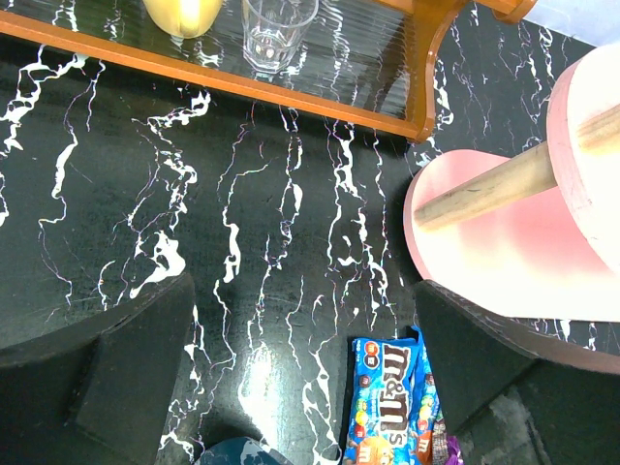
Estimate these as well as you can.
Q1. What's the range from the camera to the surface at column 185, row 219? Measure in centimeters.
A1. 32.2 cm

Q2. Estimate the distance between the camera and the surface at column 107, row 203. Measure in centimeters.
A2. 30.4 cm

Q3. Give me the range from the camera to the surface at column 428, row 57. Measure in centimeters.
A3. 40.1 cm

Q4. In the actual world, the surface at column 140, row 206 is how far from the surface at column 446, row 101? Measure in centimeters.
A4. 36.7 cm

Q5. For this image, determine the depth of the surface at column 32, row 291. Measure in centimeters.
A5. 27.3 cm

